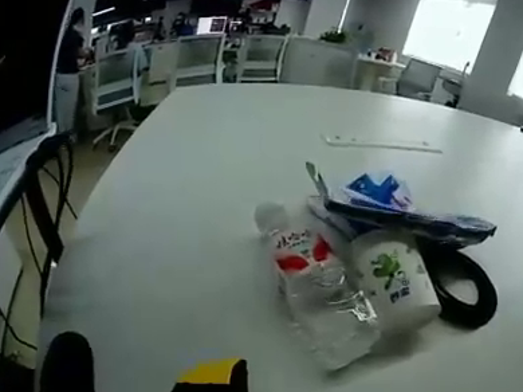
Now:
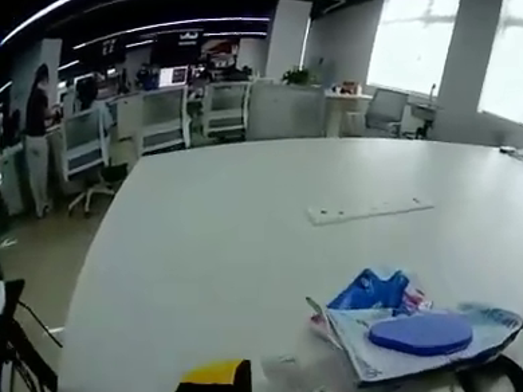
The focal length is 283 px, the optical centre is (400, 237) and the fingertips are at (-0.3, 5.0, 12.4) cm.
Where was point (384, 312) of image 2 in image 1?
[371, 199]
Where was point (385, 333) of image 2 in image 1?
[365, 201]
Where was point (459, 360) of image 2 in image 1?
[416, 223]
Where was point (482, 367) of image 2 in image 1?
[442, 247]
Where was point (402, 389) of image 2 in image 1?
[367, 236]
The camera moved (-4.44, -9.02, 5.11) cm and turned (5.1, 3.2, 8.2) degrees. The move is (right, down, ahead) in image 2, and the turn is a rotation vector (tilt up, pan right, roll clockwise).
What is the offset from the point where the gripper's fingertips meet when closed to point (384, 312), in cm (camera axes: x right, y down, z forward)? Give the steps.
In image 1: (371, 199)
Lens distortion: small
Without the rotation = (371, 199) rotated by (-5.1, -3.2, -8.2) degrees = (352, 230)
Parallax in y = 230 - 312 = -82 px
Pixels from centre = 230 - 237 = -7 px
Depth = (focal length · move down - pixels from centre · move ahead) / parallax = (283 · (-9.02) - (-7) · 5.11) / (-82) = (-2552.66 - (-35.77)) / (-82) = -2516.89 / (-82) = 30.7 cm
Right of the camera ≈ -1.8 cm
Down from the camera ≈ 8.3 cm
From the fingertips = (right, down, depth) - fingertips = (-1.8, 8.3, 30.7) - (-0.3, 5.0, 12.4) = (-1.5, 3.3, 18.3) cm
Between the fingers? no
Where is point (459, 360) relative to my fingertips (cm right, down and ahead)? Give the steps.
In image 1: (416, 223)
Lens distortion: too large to triangulate
Depth by eye ≈ 20.3 cm
Right of the camera ≈ 4.6 cm
Down from the camera ≈ 9.6 cm
From the fingertips = (right, down, depth) - fingertips = (4.6, 9.6, 20.3) - (-0.3, 5.0, 12.4) = (4.9, 4.6, 7.9) cm
Between the fingers? no
